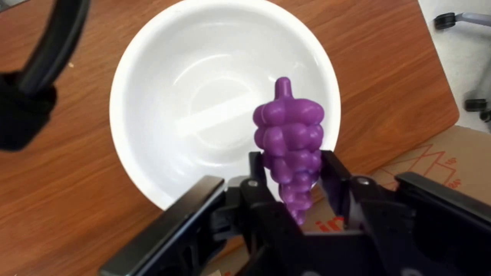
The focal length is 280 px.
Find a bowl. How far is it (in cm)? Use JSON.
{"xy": [153, 115], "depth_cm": 28.5}
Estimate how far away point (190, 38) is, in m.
0.270
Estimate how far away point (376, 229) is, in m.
0.088
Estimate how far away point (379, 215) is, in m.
0.096
